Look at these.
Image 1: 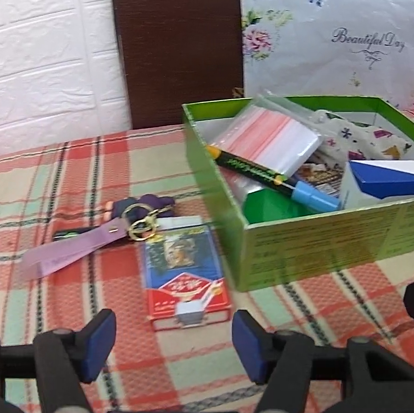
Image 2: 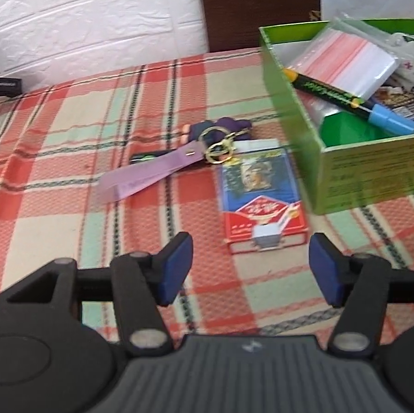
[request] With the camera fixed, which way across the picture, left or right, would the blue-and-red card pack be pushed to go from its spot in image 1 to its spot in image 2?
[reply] right
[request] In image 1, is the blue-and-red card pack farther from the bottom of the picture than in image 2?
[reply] no
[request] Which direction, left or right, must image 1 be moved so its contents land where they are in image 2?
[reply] right
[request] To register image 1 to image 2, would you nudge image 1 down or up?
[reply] up
